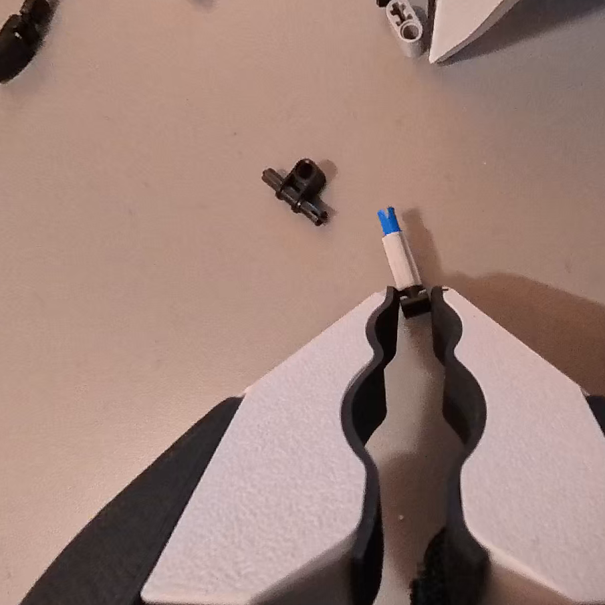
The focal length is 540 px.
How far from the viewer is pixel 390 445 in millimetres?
153

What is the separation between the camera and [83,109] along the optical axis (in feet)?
0.675

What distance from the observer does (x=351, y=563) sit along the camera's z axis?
0.067m

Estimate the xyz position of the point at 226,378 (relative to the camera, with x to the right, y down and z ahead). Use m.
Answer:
(-0.022, 0.024, 0.174)

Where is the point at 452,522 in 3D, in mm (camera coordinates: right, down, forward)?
(21, 31, 72)

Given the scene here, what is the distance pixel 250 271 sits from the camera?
177mm

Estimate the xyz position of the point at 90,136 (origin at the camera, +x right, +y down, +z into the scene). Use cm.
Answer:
(-6.7, -5.3, 20.3)

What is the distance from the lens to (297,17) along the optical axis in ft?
0.613

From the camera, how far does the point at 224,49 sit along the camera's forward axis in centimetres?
19.3

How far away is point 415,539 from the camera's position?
0.480 ft

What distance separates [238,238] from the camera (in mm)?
180

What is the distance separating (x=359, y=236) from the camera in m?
0.168
